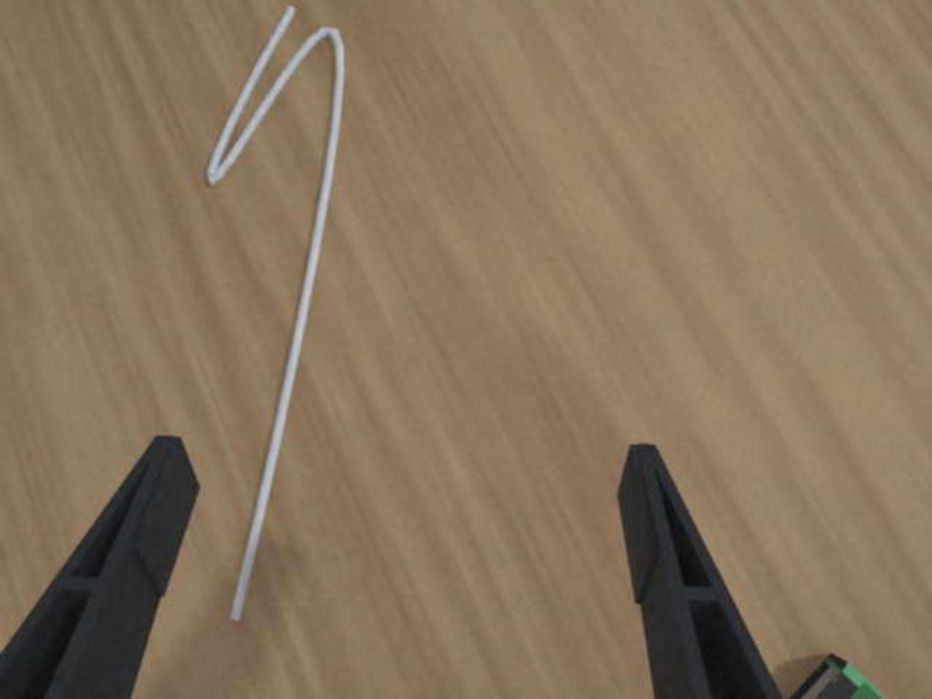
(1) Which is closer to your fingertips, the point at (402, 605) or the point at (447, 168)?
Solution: The point at (402, 605).
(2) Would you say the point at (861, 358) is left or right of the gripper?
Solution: Right.
